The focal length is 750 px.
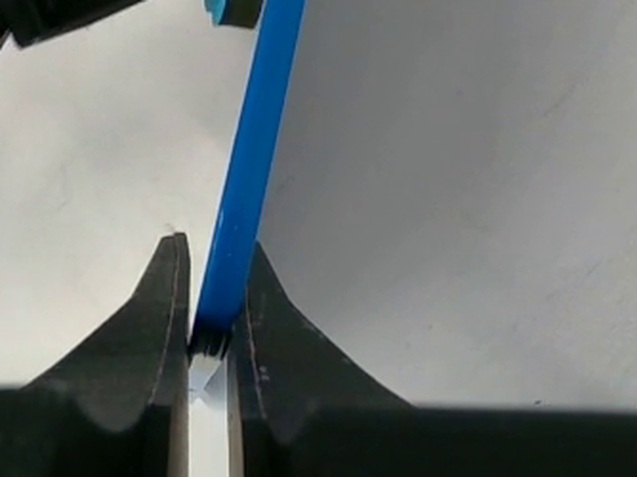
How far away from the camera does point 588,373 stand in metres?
0.211

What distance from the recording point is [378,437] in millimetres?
34

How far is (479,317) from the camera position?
0.768 feet

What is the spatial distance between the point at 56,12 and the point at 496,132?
0.147m

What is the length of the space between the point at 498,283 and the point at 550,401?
3.7 cm

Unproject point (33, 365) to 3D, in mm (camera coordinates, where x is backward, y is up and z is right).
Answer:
(-373, -66, -147)

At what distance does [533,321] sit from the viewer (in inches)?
8.83

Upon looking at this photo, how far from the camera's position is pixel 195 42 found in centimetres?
38.5

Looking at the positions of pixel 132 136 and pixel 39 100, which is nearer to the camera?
pixel 132 136

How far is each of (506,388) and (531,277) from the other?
33 millimetres

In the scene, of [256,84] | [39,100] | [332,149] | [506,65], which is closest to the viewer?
[256,84]

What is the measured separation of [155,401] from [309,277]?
0.683 ft

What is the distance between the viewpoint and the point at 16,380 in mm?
379

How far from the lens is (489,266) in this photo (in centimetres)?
23.8

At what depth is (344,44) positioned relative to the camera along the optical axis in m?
0.312

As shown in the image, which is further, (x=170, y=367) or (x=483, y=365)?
(x=483, y=365)

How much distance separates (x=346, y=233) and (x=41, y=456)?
244mm

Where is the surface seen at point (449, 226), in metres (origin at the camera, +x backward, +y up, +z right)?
(-0.251, 0.005, 0.042)

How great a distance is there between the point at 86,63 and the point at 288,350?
41.2cm

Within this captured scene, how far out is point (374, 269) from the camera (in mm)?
263

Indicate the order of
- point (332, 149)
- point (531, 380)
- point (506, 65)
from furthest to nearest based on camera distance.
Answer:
point (332, 149), point (506, 65), point (531, 380)

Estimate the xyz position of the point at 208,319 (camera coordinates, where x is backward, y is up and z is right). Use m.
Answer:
(-0.109, -0.012, -0.016)

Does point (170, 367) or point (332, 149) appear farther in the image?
point (332, 149)
